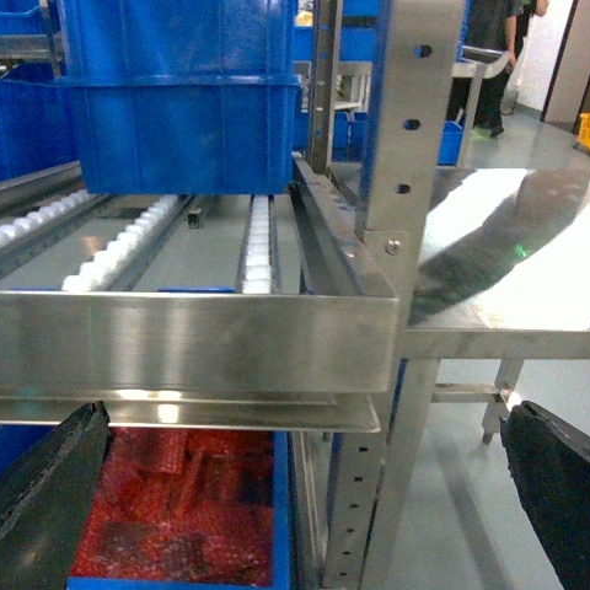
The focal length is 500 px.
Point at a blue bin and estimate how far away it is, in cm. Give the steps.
Pixel: (121, 39)
Opposite edges: (68, 41), (290, 41)
Span in the image = 290 - 68 = 222 px
True span ~ 31.0 cm
Distance = focal length * true span / span in the image = 500 * 31.0 / 222 = 69.8 cm
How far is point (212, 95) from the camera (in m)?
0.698
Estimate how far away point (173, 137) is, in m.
0.730
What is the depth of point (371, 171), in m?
0.386
